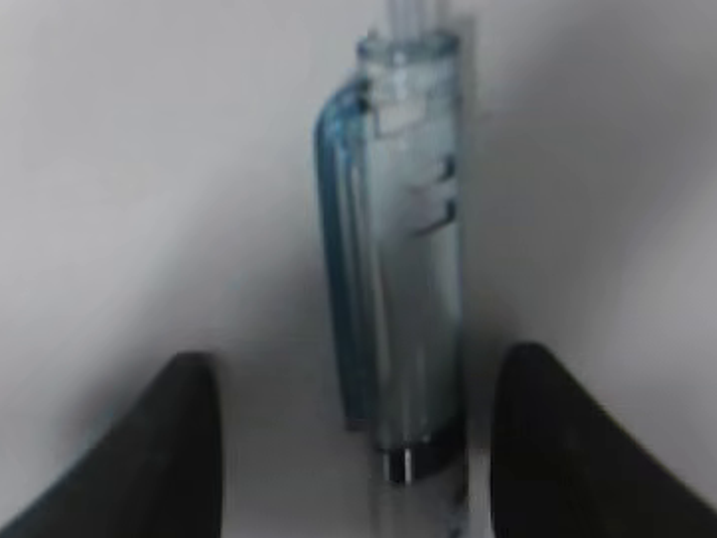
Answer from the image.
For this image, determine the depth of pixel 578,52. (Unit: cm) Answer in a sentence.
From the lens, pixel 578,52 is about 10.0 centimetres away.

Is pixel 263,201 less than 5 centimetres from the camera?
no

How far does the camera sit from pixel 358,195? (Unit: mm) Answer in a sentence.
From the viewpoint of this photo, pixel 358,195 is 98 millimetres away.

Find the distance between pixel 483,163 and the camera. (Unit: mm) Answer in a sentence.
Seen from the camera, pixel 483,163 lies at a depth of 105 millimetres.

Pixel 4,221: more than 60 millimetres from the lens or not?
yes

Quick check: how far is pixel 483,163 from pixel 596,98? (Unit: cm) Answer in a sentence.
The straight-line distance between pixel 483,163 and pixel 596,98 is 1.4 centimetres.

